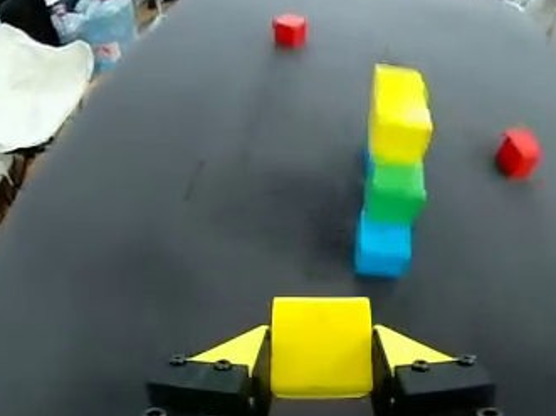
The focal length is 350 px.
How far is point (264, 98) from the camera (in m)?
0.34
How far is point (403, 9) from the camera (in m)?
0.52
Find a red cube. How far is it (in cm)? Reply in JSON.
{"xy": [518, 151], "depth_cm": 27.5}
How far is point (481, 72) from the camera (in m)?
0.41
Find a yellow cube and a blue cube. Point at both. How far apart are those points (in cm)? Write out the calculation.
Yellow cube: at (321, 336), depth ≈ 10.1 cm
Blue cube: at (383, 244), depth ≈ 21.0 cm
Gap in the image plane ≈ 4.0 cm
Depth gap = 21.0 - 10.1 = 10.9 cm
Distance = sqrt(gap in the image plane^2 + depth gap^2) = sqrt(4.0^2 + 10.9^2) = 11.6 cm
